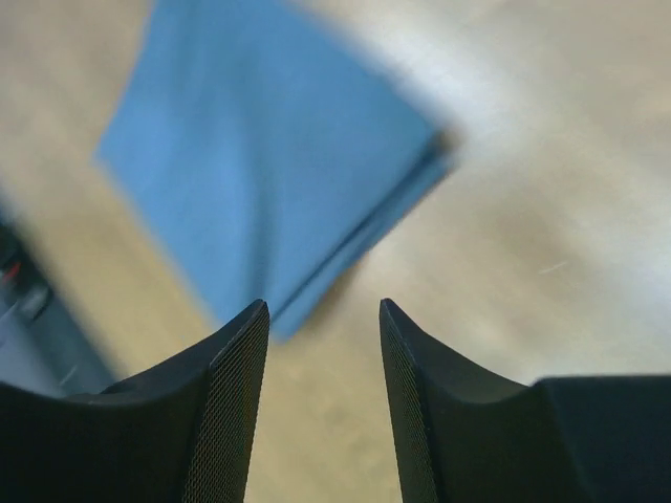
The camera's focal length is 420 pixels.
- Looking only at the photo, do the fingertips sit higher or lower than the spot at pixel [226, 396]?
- higher
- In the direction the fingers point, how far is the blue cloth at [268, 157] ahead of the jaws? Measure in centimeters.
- ~15.9 cm
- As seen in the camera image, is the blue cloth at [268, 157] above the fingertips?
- yes
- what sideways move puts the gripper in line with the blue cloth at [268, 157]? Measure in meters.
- 0.042 m to the left
